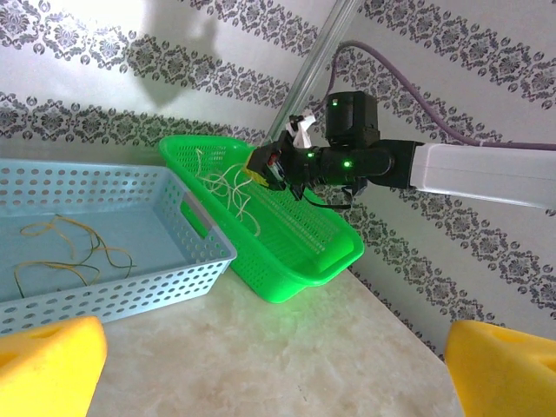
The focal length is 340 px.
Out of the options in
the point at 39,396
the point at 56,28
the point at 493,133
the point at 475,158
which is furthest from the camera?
the point at 493,133

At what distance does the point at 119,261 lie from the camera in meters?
0.46

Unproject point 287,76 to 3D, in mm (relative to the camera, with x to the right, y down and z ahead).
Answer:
(37, -320, 807)

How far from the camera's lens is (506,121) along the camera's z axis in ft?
1.97

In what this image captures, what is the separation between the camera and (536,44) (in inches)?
22.21

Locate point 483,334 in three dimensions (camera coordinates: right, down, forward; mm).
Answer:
(50, 29, 80)

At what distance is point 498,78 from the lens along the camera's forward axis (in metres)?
0.60

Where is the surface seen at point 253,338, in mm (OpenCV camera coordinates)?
(-26, 174, 467)

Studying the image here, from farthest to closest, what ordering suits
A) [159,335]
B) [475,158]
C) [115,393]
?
[159,335]
[475,158]
[115,393]

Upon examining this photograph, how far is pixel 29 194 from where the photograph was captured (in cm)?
43.2

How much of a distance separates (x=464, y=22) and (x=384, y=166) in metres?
0.43

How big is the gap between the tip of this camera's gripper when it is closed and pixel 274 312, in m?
0.45

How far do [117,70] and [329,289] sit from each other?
1.727ft

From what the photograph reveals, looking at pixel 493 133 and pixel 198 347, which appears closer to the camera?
pixel 198 347

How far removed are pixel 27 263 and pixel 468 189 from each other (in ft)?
1.66

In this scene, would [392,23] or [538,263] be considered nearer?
[538,263]

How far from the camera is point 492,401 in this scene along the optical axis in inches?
3.01

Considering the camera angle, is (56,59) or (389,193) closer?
(56,59)

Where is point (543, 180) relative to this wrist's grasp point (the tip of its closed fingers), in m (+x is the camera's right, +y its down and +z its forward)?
(0.260, -0.064, 0.231)

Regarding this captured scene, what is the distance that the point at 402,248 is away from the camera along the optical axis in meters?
0.74

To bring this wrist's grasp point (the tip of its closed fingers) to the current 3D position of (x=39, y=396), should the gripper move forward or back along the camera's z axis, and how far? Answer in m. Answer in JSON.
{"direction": "back", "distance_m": 0.023}

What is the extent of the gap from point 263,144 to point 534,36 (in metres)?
0.59

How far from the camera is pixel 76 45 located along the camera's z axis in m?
0.48

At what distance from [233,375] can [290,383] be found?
80 mm

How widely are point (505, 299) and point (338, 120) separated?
0.47 m

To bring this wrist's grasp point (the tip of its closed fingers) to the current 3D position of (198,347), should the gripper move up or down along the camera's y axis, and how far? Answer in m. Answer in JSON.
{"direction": "down", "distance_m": 0.133}

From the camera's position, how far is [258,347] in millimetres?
459
